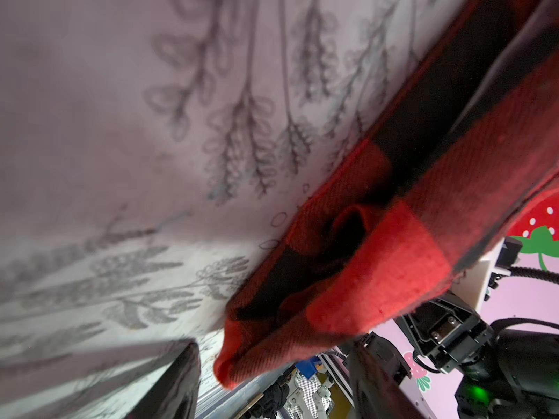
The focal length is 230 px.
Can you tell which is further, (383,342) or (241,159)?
(383,342)

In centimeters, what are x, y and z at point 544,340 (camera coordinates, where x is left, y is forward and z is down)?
(-27.6, 24.2, 12.7)

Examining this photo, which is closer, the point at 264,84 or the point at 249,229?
the point at 264,84

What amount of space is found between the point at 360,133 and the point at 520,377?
1.075 ft

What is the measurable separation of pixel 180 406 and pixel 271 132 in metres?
0.082

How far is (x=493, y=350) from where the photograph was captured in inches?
10.22

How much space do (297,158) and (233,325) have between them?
0.060m

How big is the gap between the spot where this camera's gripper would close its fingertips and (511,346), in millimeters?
310

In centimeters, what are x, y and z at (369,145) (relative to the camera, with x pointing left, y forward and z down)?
(-2.6, 6.8, -1.7)

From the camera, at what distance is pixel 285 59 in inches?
1.50

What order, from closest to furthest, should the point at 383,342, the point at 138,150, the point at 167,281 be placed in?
the point at 138,150 < the point at 167,281 < the point at 383,342

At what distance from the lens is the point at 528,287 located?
1.806 feet

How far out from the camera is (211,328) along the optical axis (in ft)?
0.302

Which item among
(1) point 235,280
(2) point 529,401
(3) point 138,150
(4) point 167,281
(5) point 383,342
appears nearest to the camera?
(3) point 138,150

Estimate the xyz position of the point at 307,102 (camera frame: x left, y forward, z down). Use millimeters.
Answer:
(-6, 47, -20)

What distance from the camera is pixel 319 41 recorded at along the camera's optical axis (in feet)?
0.132

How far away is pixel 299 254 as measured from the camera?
0.078 meters

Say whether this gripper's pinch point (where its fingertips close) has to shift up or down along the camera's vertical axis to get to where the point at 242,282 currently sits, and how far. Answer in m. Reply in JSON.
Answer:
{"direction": "up", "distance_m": 0.030}

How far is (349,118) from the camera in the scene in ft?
0.194

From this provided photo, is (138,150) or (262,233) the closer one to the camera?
(138,150)

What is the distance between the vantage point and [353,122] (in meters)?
0.061

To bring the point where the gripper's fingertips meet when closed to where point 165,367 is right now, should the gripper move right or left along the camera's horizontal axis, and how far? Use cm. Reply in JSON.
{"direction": "left", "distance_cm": 4.2}

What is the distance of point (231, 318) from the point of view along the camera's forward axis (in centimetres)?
8.3

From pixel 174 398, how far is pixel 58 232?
6.0 cm

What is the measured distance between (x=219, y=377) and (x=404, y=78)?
0.105 meters

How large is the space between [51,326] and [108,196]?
0.028 metres

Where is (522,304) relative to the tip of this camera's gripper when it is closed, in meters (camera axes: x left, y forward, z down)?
(-0.580, 0.463, 0.156)
